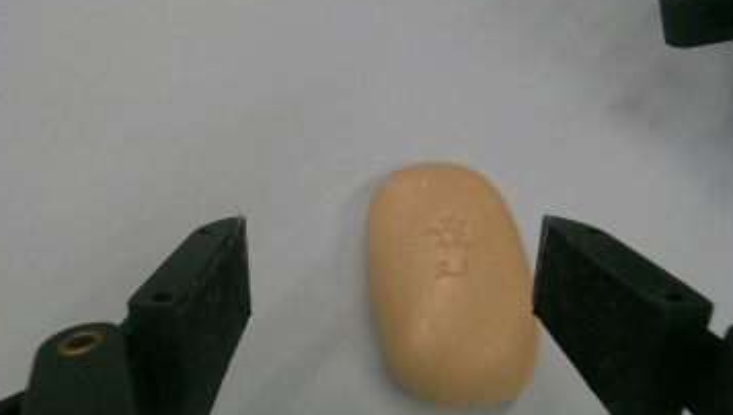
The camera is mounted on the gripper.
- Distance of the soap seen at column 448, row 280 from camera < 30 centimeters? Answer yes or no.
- yes
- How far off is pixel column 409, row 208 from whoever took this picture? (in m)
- 0.166 meters
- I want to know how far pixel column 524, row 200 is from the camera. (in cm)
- 19.7 centimeters
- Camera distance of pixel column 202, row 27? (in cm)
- 24.0 centimeters
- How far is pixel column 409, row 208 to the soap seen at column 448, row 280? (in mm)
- 31 millimeters
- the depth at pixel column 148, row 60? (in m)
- 0.225 meters
